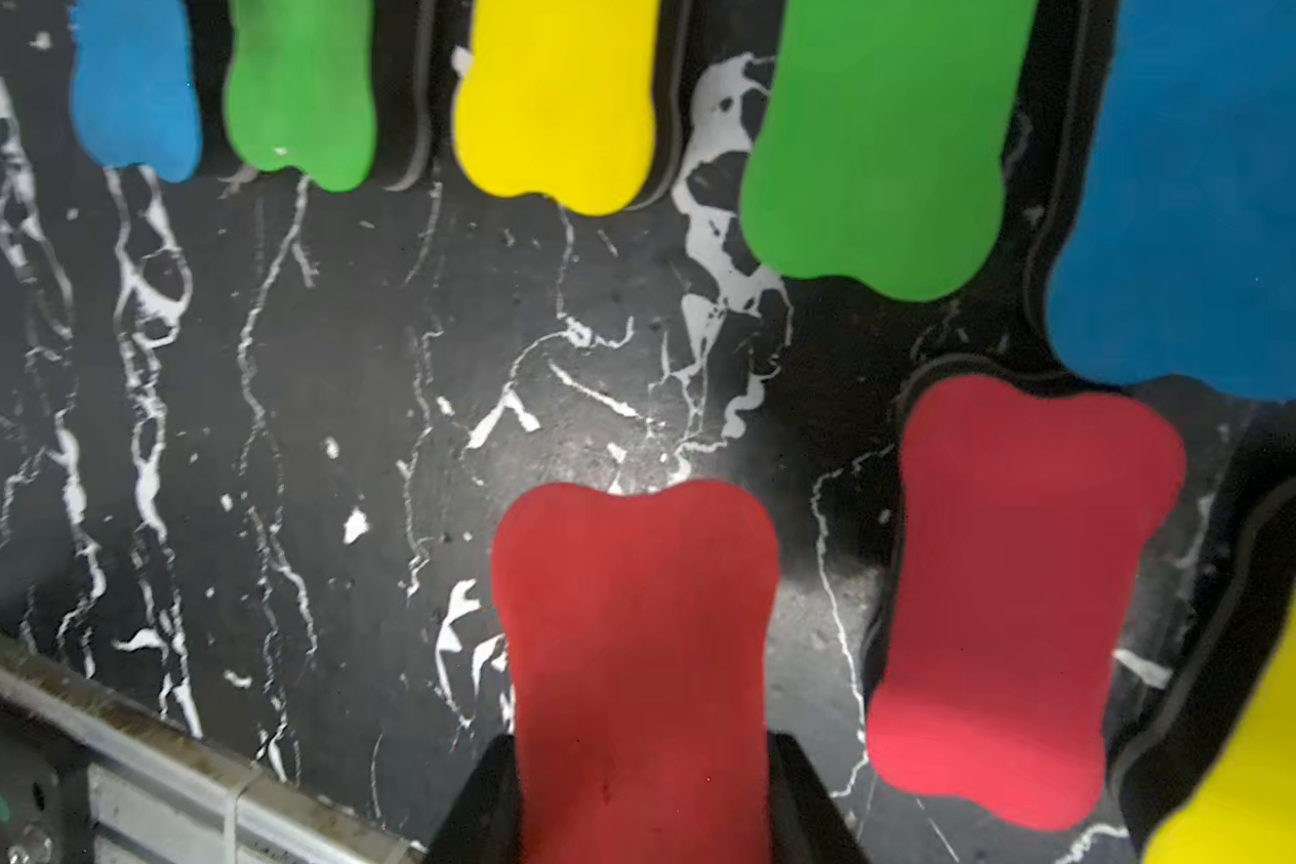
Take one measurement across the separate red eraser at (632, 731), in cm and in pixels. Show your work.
Physical size ~ 2.9 cm
Edges: (515, 732), (765, 731)
Apparent size = sqrt((765 - 515)**2 + (732 - 731)**2) = 250 px
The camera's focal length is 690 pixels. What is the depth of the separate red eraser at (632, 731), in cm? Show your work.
Depth = focal length * physical size / apparent size = 690 * 2.9 / 250 = 8.0 cm
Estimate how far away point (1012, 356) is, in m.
0.122
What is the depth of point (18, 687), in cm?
24.8
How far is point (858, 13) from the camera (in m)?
0.102
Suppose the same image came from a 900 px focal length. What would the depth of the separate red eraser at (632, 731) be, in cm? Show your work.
Depth = focal length * physical size / apparent size = 900 * 2.9 / 250 = 10.4 cm
